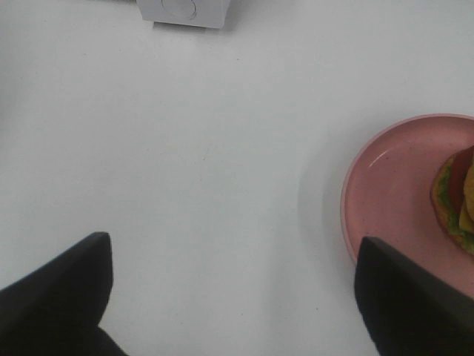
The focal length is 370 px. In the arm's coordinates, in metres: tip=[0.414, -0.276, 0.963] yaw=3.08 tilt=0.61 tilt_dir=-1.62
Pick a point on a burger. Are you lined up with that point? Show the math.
Burger: pixel (453, 185)
Going straight down, the gripper lands at: (231, 260)
Gap right in the image ~ 0.188 m
Gap up in the image ~ 0.064 m
Image right, in the arm's axes = (cos(yaw), sin(yaw)) = (cos(3.08), sin(3.08)) = (-0.998, 0.062)
Image up, in the arm's axes = (-sin(yaw), cos(yaw)) = (-0.062, -0.998)
Move = gap right * image right + gap up * image up = 0.188 * (-0.998, 0.062) + 0.064 * (-0.062, -0.998) = (-0.192, -0.052) m
New position = tip + move = (0.414, -0.276) + (-0.192, -0.052) = (0.222, -0.328) m
Length of the move = sqrt((-0.192)**2 + (-0.052)**2) = 0.199 m
Lined up (within 0.02 m)? 0.199 >= 0.02, so no
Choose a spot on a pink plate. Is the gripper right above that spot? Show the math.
Pink plate: pixel (386, 203)
Going straight down, the gripper lands at: (231, 260)
Gap right in the image ~ 0.144 m
Gap up in the image ~ 0.052 m
Image right, in the arm's axes = (cos(yaw), sin(yaw)) = (cos(3.08), sin(3.08)) = (-0.998, 0.062)
Image up, in the arm's axes = (-sin(yaw), cos(yaw)) = (-0.062, -0.998)
Move = gap right * image right + gap up * image up = 0.144 * (-0.998, 0.062) + 0.052 * (-0.062, -0.998) = (-0.147, -0.043) m
New position = tip + move = (0.414, -0.276) + (-0.147, -0.043) = (0.267, -0.319) m
Length of the move = sqrt((-0.147)**2 + (-0.043)**2) = 0.153 m
Lined up (within 0.02 m)? 0.153 >= 0.02, so no
